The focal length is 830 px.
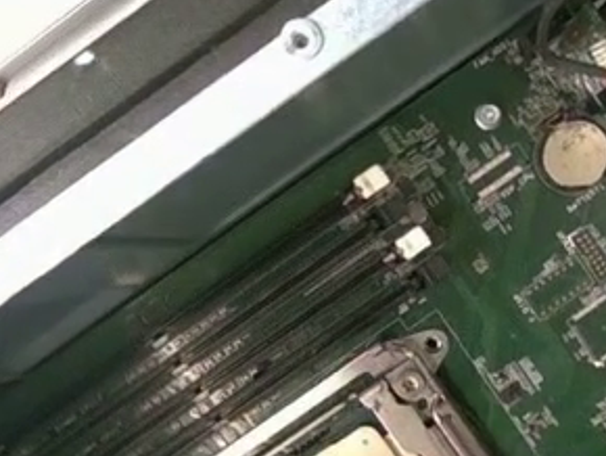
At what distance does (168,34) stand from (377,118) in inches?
5.81

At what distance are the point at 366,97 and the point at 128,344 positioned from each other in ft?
0.356

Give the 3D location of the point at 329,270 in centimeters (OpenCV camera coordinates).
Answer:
(0.8, 1.3, 25.2)

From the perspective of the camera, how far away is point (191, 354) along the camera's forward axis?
25.6cm

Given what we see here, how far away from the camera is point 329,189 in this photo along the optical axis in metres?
0.253

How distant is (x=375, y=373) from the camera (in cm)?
24.9

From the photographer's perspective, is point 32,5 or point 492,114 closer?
point 492,114

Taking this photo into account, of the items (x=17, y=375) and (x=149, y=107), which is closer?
(x=149, y=107)

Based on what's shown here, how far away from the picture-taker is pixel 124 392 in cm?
25.8

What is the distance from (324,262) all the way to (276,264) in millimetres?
15

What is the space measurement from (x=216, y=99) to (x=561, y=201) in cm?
16.8

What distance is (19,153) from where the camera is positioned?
105 millimetres

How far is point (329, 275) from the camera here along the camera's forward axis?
0.252 metres

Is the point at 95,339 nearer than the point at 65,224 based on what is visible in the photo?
No

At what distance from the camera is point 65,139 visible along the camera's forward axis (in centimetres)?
10.4

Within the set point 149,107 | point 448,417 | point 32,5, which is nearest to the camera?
point 149,107

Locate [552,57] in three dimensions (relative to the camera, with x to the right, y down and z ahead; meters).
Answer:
(0.071, -0.048, 0.233)

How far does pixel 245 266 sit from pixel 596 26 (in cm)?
12.8

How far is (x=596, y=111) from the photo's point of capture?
0.246m

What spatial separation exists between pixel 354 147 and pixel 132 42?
153mm

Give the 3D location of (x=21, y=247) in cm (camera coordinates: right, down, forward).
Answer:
(-3.4, 0.3, 10.6)

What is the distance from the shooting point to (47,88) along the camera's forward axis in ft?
0.343

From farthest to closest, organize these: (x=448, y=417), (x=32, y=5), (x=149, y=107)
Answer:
(x=32, y=5)
(x=448, y=417)
(x=149, y=107)
